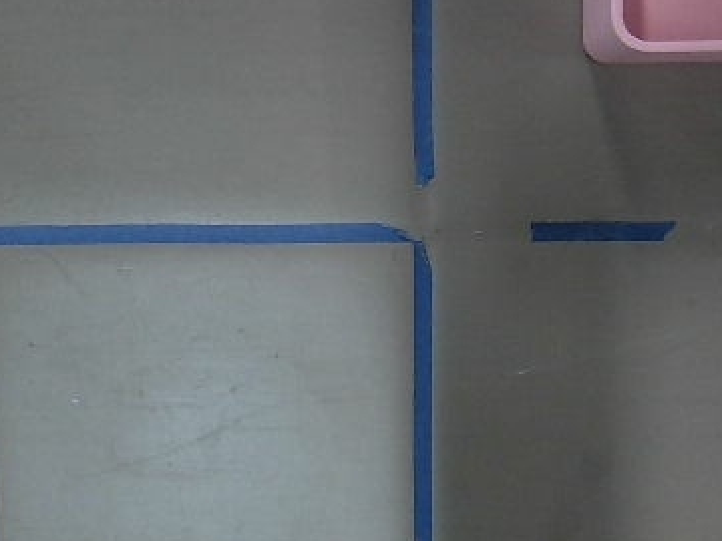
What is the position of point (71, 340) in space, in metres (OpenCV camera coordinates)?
(-0.150, 0.037, 0.493)

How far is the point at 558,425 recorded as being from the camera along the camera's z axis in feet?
1.605

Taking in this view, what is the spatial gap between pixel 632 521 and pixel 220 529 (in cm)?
22.1

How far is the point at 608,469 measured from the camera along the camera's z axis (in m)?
0.492

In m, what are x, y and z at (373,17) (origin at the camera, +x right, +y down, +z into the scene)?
(0.006, -0.124, 0.467)

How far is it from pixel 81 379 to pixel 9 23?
182mm

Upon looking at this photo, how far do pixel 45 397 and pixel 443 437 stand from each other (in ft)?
0.689

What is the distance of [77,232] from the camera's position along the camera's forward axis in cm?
48.7

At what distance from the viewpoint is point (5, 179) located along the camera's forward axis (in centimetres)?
48.6

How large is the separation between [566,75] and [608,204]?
0.068 m

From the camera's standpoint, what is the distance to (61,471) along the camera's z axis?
19.74 inches

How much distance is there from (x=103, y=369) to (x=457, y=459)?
0.191m

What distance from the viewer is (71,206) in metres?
0.486

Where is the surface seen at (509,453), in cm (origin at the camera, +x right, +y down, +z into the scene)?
(7.9, 9.7, 49.2)

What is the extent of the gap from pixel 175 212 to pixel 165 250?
0.020 m

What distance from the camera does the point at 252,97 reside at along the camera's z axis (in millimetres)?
474

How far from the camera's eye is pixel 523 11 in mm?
464

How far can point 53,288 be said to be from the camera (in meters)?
0.490
